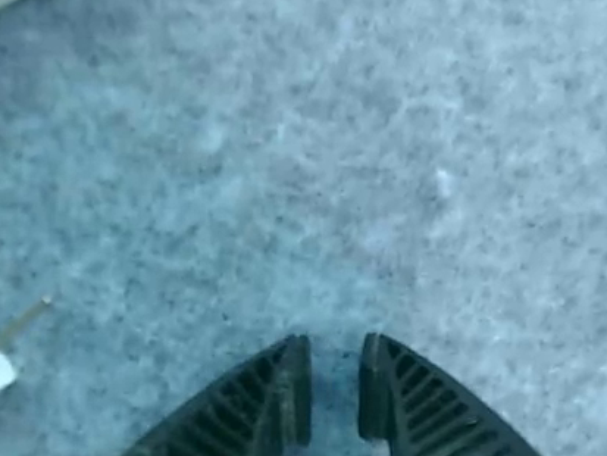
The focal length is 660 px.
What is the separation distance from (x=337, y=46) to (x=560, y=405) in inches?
3.68

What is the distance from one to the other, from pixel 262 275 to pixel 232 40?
5.1cm

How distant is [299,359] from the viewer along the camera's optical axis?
0.119m

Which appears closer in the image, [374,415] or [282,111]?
[374,415]

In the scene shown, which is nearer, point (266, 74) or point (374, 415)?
point (374, 415)

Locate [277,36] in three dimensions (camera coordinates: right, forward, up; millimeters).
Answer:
(-6, 144, 41)

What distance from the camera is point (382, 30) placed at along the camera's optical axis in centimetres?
14.4

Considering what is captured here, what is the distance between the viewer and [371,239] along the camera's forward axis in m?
0.144

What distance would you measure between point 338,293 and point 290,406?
0.117ft

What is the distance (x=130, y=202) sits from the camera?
0.471 feet

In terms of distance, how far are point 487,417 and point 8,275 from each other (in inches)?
3.95

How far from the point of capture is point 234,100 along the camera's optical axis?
0.472 ft

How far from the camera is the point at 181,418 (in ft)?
0.334

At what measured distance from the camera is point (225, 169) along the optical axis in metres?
0.144

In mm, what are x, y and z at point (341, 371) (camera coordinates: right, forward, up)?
(8, 141, -31)

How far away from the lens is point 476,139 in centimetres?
14.3

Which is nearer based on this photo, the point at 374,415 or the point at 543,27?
the point at 374,415

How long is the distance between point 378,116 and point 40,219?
0.074 metres

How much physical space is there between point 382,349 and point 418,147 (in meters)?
0.047

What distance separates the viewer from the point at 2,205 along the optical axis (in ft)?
0.470

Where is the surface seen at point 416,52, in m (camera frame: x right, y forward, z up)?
(0.025, 0.144, 0.039)
